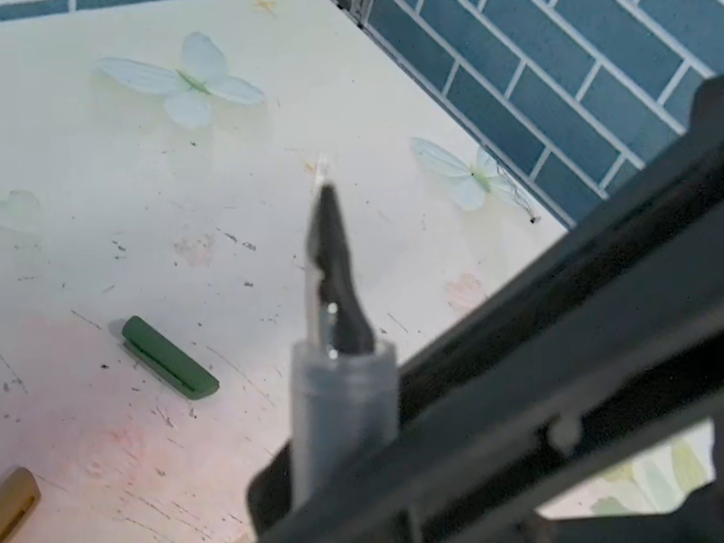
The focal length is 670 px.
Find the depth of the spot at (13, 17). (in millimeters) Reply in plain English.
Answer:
The camera sees the spot at (13, 17) at a depth of 534 mm.
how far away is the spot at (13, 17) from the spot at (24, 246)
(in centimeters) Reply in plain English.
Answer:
Going straight from the spot at (24, 246) to the spot at (13, 17) covers 20.9 cm.
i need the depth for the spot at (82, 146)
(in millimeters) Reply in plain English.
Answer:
In camera coordinates, the spot at (82, 146) has a depth of 465 mm.
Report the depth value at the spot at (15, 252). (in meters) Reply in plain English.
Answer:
The spot at (15, 252) is at a depth of 0.391 m.
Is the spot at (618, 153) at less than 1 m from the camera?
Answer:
Yes.
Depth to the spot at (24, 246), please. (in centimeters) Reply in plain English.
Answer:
The camera is separated from the spot at (24, 246) by 39.6 cm.
